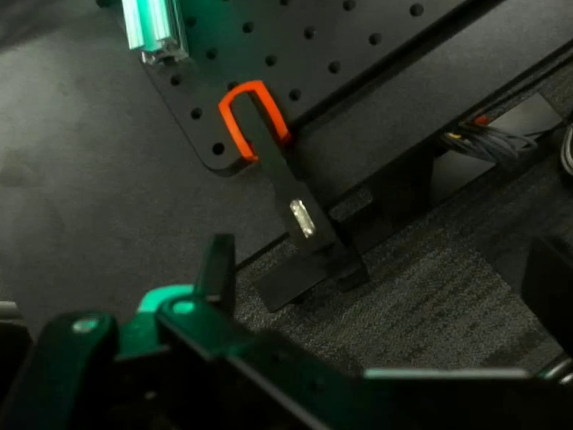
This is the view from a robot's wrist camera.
**Question:** Am I right that the spot at 482,234 is closer to the camera than the spot at 205,326, or not?
**Answer:** No

**Question:** Of the spot at 430,401 and the spot at 549,279, which is a longer way from the camera?
**Answer:** The spot at 549,279

**Question:** Please give distance of the spot at 430,401 from the spot at 205,326.
**Answer:** ~4.5 cm

**Question:** Say the depth of the spot at 267,392.
**Answer:** ~8.2 cm

**Question:** I'd like to know the distance between the spot at 267,392 and the spot at 101,338.
**Answer:** ~3.9 cm

**Question:** How far is the spot at 264,342 located from the spot at 482,234?
**Answer:** ~100.3 cm

**Question:** Need depth of the spot at 264,342 from the camera.
**Answer:** ~9.5 cm

